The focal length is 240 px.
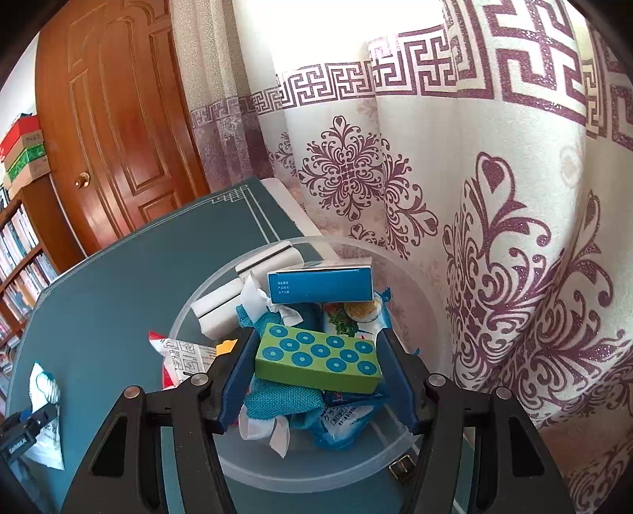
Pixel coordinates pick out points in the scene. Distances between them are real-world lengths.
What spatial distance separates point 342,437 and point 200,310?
14.3 centimetres

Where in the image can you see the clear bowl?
[369,456]

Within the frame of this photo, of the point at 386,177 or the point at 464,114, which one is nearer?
the point at 464,114

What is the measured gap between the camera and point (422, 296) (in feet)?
0.59

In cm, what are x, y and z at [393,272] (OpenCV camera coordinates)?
(6.8, 0.4, 21.3)

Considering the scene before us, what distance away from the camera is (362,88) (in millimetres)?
229

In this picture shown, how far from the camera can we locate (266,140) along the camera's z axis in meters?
0.45

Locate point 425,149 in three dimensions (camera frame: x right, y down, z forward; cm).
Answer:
(7.4, -8.1, 14.0)

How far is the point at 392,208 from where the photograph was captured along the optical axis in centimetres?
20.2

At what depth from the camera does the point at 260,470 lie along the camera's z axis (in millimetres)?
107

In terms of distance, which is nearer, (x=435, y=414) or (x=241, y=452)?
(x=435, y=414)

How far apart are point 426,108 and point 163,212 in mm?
1086

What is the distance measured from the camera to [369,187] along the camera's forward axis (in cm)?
31.7

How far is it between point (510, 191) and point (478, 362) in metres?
0.09

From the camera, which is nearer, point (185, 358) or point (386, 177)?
point (185, 358)

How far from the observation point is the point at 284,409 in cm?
10.3

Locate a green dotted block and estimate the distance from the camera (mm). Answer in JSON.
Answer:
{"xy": [319, 361], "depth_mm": 104}

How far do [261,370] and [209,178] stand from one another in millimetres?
581

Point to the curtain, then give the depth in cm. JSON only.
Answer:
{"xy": [495, 221], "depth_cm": 7.2}

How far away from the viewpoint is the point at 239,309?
163 millimetres
